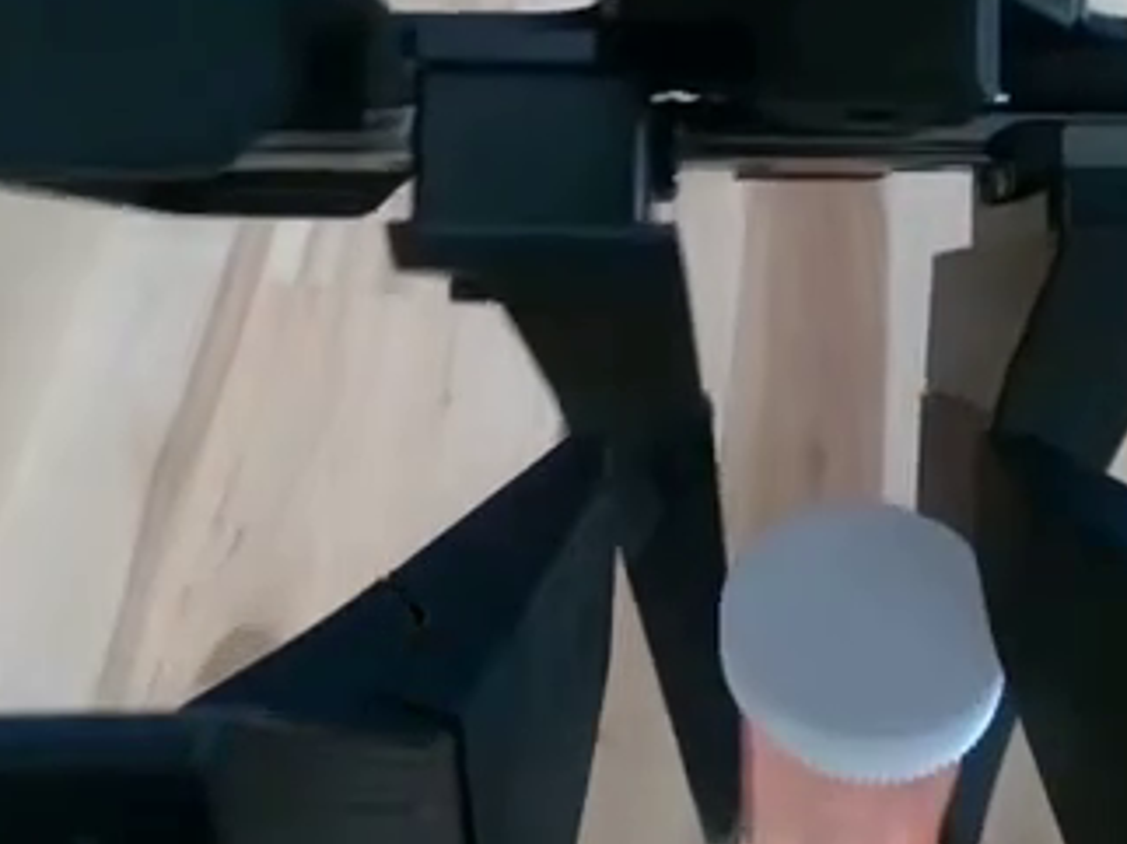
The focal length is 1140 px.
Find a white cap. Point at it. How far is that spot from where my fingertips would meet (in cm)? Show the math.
Where the fingertips would meet: pixel (817, 475), depth ≈ 10.9 cm
White cap: pixel (859, 635), depth ≈ 10.5 cm
Forward = object depth - fingertip depth = 10.5 - 10.9 = -0.4 cm
Right of the fingertips ≈ 0.4 cm
Down from the fingertips ≈ 1.4 cm
Straight-line distance = √(forward² + right² + down²) = √((-0.4)² + 0.4² + 1.4²) = 1.5 cm
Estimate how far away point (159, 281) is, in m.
0.309
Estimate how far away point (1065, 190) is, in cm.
12.3
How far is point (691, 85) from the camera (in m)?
0.116
